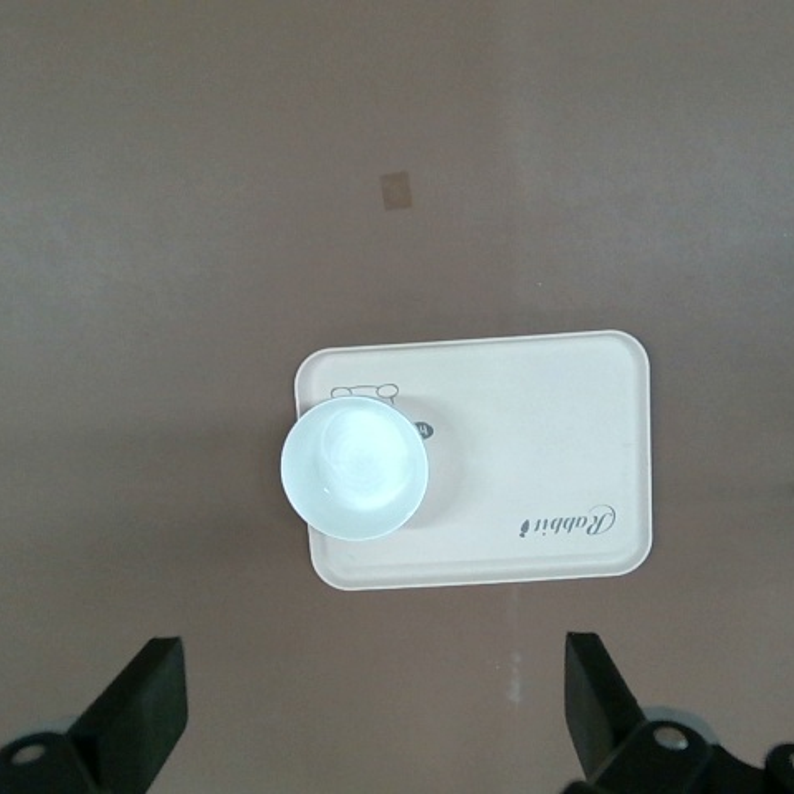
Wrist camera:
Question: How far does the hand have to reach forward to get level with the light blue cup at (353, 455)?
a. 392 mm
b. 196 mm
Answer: a.

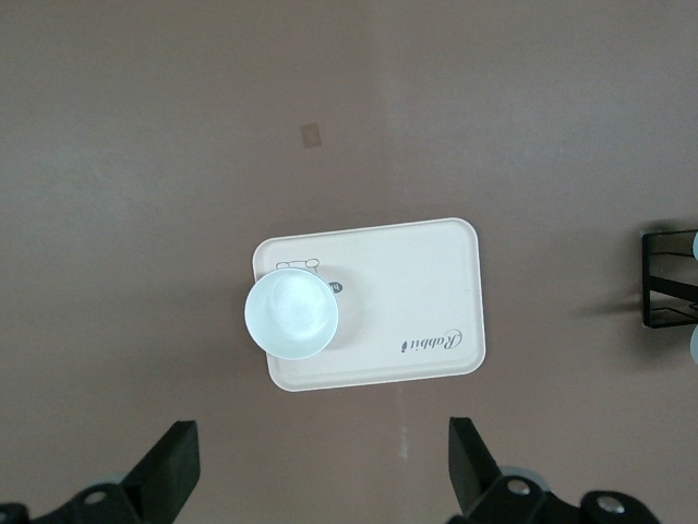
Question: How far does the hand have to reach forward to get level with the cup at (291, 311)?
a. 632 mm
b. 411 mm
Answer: b.

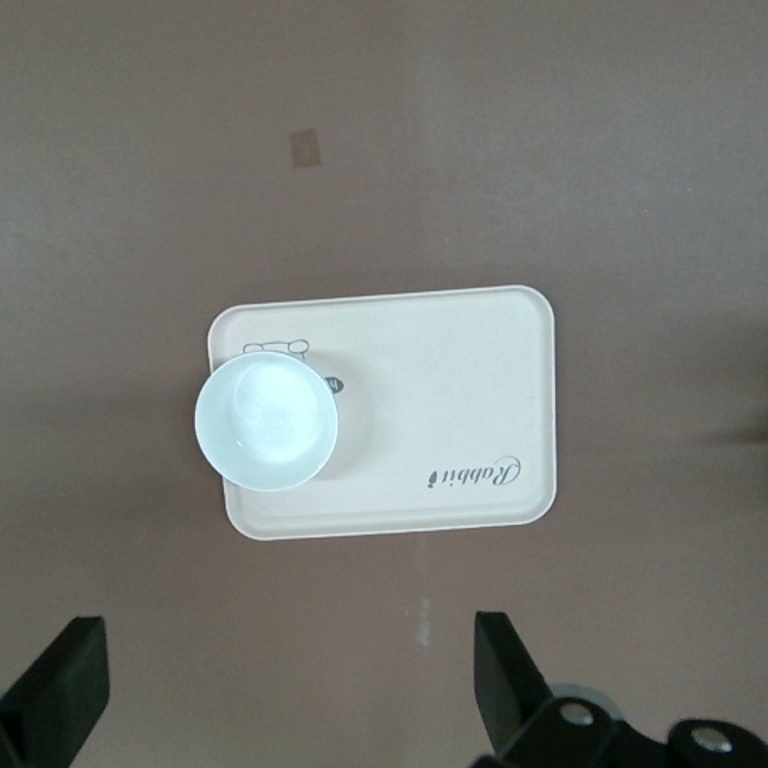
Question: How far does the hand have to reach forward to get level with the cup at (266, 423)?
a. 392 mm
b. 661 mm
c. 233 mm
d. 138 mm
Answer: a.

